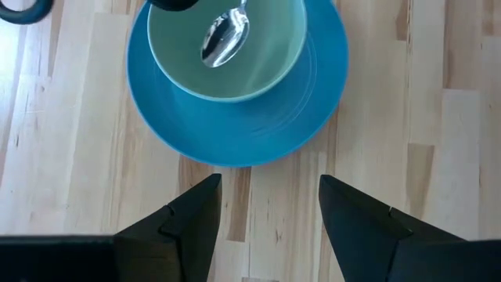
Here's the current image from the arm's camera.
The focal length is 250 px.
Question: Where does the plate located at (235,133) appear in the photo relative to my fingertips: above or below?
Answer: above

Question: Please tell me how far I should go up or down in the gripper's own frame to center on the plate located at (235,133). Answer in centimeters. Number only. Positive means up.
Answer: -3.6

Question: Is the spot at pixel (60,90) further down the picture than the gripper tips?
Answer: no

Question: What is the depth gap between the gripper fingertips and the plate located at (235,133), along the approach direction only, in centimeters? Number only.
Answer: 18.8

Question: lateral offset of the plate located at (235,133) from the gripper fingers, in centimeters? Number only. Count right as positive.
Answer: -3.1

